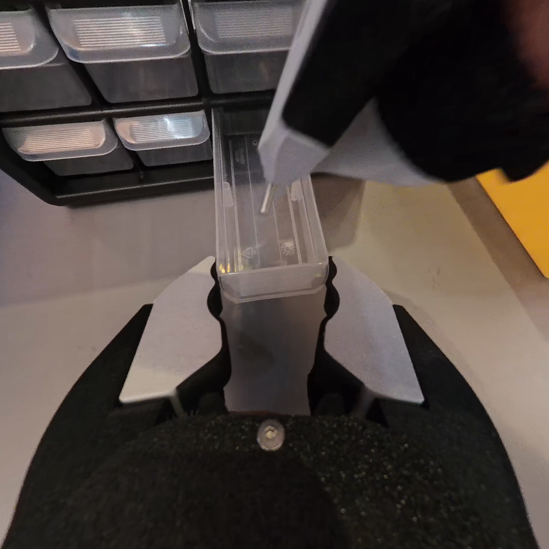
**Find the distance between the pale tabletop at (89, 267) and the camera. Give it in cm. Format: JSON**
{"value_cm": 16.8}

**Find the real distance, not the image one, between the point at (304, 337) and the pale tabletop at (89, 267). Give it in cm. Format: JSON**
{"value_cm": 16.2}

**Identify whichever of the screw at (265, 199) and the point at (29, 208) lies farther from the camera. Format: JSON**
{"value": "point at (29, 208)"}

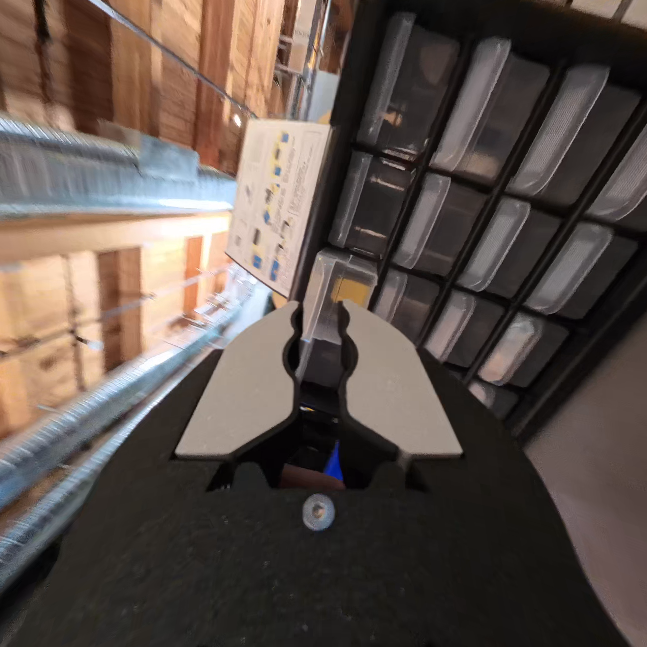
**Find the distance between the black cabinet at (490, 190) and the camera. Give it in cm. Format: JSON**
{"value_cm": 16.1}

**Find the real distance, not the image one, between the point at (224, 448) and the black cabinet at (490, 190). Give it in cm. Format: JSON**
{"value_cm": 19.0}

**Identify whichever of the printed sheet at (276, 199) and the point at (615, 610) lies farther from the camera. Format: JSON**
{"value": "printed sheet at (276, 199)"}

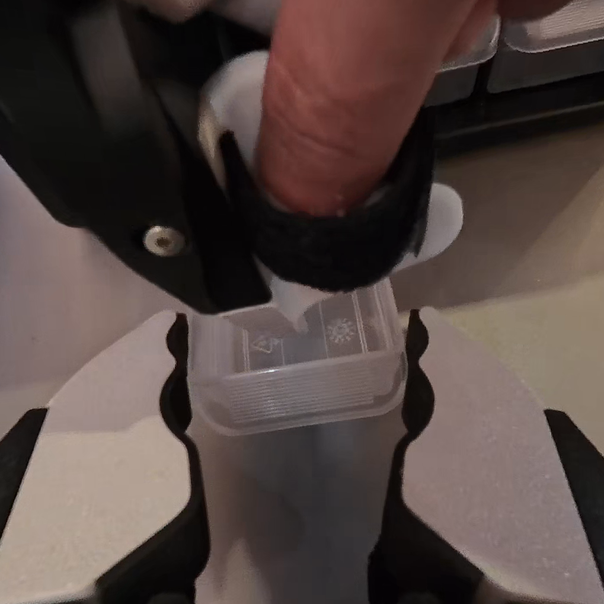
**Find the distance between the black cabinet at (593, 111) and the camera. Give it in cm. Format: JSON**
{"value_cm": 21.0}

**Find the real distance, not the image one, between the black cabinet at (593, 111) and the point at (349, 574). Give it in cm. Format: JSON**
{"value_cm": 20.7}

**Identify whichever of the point at (398, 561) and the point at (349, 574) lies farther from the camera. Format: JSON**
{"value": "point at (349, 574)"}

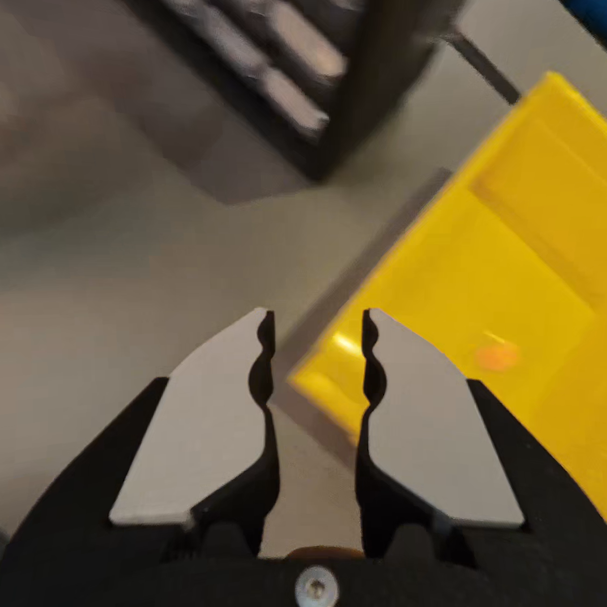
**Find the distance between the point at (484, 80) and the camera. Give it in cm. Format: JSON**
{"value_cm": 40.6}

**Find the real distance, not the image one, between the small orange block at (493, 357) and the cabinet at (379, 50). Give it in cm. Format: JSON**
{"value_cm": 25.2}

**Identify whichever of the yellow bin at (542, 282) and the cabinet at (379, 50) lies farther from the camera. Format: JSON**
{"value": "yellow bin"}

